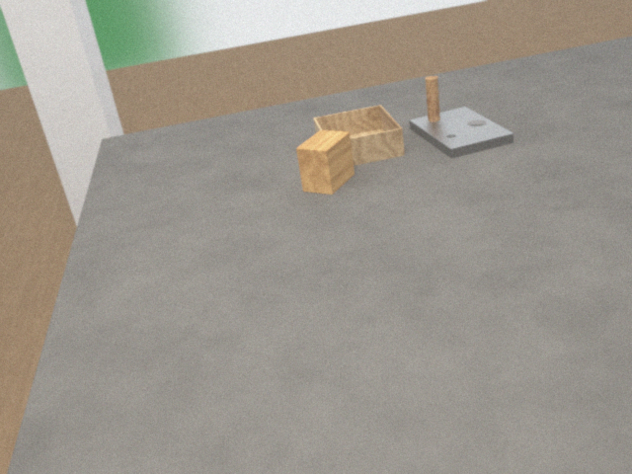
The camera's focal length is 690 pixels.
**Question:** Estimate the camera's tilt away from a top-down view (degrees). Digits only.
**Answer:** 62

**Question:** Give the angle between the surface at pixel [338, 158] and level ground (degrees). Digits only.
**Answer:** 90

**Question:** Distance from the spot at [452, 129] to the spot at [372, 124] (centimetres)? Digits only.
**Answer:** 9.8

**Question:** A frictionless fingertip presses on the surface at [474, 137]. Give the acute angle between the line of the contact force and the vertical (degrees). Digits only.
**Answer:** 2

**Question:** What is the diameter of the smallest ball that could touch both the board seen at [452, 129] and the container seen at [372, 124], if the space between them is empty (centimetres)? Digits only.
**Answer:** 2.7

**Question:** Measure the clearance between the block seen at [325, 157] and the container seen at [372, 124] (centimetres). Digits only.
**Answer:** 0.6

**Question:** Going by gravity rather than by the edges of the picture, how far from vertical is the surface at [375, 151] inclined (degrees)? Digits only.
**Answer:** 0

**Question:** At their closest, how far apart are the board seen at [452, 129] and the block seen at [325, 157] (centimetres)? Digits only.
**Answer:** 9.6

